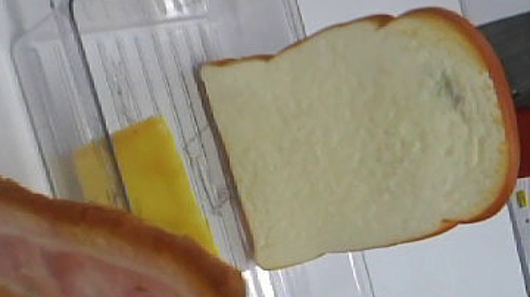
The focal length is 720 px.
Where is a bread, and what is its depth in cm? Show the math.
Pixel: (370, 136)
Opposite edges: (232, 175), (510, 93)
Apparent size = √((510 - 232)² + (175 - 93)²) = 290 px
Actual size ≈ 13.2 cm
Distance from the camera = focal length × actual size / apparent size = 720 × 13.2 / 290 = 32.8 cm
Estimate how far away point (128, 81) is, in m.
0.329
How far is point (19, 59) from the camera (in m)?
0.292
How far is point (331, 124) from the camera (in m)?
0.326
